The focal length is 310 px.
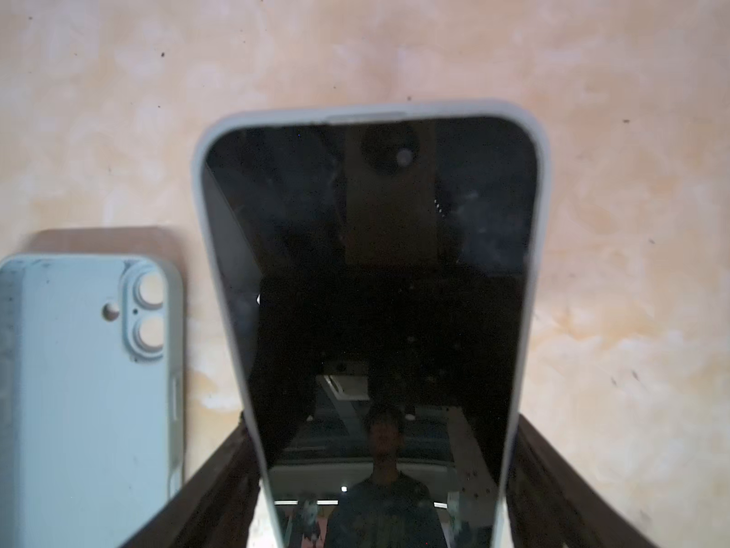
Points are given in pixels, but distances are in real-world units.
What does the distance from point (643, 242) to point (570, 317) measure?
1.96 inches

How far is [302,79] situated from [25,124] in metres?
0.123

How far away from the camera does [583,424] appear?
14.2cm

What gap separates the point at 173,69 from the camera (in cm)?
14.2

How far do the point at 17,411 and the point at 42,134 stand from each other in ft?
0.377

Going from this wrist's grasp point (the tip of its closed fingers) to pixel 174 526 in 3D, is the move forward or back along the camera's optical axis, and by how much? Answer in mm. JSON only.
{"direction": "back", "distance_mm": 34}

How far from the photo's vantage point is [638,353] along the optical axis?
141mm

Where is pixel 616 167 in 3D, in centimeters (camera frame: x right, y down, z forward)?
(12.1, -4.8, 14.0)

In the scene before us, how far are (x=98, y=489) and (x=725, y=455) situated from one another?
0.294 meters

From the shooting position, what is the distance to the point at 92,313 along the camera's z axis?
0.469 feet

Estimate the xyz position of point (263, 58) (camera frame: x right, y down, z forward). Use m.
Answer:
(-0.046, -0.092, 0.141)

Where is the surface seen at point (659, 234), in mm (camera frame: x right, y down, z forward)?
(143, -18, 140)

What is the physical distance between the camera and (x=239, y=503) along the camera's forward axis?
8.4 centimetres

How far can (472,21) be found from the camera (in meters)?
0.140

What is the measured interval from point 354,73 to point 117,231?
127mm

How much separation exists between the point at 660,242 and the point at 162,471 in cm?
25.3

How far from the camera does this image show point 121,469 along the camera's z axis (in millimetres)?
144

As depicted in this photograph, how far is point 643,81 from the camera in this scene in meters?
0.139

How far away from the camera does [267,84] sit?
0.142 m

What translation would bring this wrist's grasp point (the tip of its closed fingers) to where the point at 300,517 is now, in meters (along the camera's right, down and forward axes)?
(-0.024, 0.023, 0.003)

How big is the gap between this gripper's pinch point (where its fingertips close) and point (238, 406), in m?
0.079

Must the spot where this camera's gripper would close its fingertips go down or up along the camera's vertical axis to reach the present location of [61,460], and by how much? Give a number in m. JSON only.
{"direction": "down", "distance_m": 0.028}
